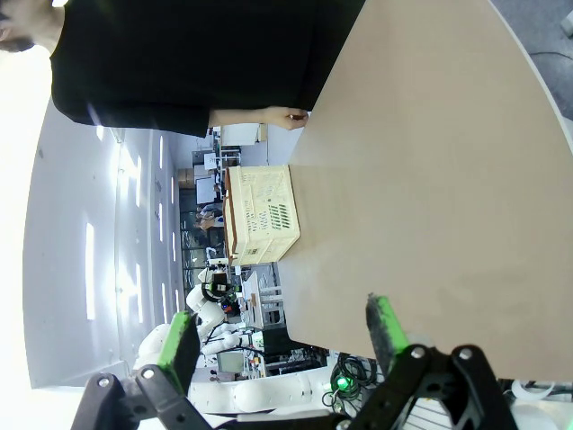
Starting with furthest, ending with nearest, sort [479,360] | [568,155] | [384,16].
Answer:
[384,16]
[568,155]
[479,360]

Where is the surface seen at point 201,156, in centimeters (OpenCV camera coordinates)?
(-126.6, -86.2, 468.2)

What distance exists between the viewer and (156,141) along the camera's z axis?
4.634 m

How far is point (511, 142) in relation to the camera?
24.8 centimetres

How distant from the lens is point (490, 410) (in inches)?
2.77

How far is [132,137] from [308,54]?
4012 mm

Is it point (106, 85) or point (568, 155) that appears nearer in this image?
point (568, 155)

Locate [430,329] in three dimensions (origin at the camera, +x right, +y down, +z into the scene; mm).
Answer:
(186, 148, 376)

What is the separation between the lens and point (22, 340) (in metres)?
1.680

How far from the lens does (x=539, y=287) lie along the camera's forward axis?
0.713 ft

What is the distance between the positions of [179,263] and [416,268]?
179.45 inches

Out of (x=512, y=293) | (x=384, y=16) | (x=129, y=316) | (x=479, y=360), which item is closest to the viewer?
(x=479, y=360)

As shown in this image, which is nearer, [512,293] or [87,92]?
[512,293]

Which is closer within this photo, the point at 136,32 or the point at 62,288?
the point at 136,32

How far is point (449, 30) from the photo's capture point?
309 mm

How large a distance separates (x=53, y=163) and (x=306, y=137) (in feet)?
8.635

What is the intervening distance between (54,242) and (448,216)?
117.27 inches

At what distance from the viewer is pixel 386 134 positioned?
0.477m

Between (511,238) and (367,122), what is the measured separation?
338mm

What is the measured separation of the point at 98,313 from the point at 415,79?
3.489 m

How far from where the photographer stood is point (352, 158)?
597mm

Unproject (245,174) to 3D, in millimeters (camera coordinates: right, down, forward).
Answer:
(-124, -123, 971)

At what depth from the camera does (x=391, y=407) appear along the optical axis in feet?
0.257
